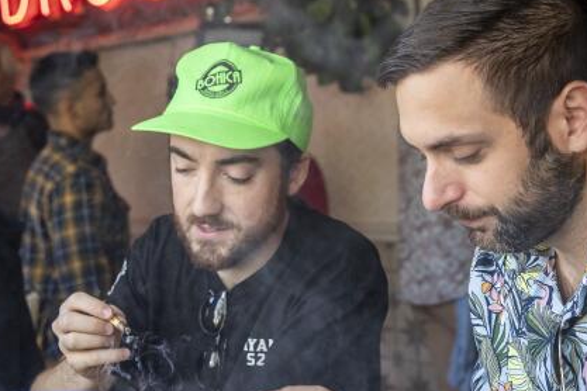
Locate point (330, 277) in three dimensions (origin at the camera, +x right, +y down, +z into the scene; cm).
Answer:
(6, 14, 199)

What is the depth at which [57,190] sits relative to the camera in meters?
2.15

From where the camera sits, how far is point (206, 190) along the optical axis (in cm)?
191

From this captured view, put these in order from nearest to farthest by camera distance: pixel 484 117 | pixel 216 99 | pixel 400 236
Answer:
pixel 484 117 < pixel 216 99 < pixel 400 236

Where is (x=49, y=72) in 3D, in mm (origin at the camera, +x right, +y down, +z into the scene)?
(-448, -227, 2176)

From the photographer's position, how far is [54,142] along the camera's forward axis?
2.17 meters

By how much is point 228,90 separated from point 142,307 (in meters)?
0.38

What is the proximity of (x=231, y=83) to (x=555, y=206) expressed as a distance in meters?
0.58

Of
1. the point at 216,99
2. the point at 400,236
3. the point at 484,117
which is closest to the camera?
the point at 484,117

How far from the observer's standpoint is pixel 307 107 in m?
2.10

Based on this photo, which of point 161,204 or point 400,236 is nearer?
point 161,204

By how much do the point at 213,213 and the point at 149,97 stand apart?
26cm

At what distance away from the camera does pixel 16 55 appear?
86.2 inches

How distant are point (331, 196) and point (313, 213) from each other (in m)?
0.11

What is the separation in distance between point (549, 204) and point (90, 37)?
931mm

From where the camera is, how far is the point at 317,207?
81.2 inches

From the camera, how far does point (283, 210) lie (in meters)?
1.95

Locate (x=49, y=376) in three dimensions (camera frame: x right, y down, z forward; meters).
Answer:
(-0.41, 0.31, 2.00)

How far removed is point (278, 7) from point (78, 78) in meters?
0.42

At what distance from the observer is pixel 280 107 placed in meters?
1.97

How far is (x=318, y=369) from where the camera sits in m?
1.94

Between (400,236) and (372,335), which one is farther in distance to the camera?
(400,236)

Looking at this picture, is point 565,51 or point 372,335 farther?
point 372,335
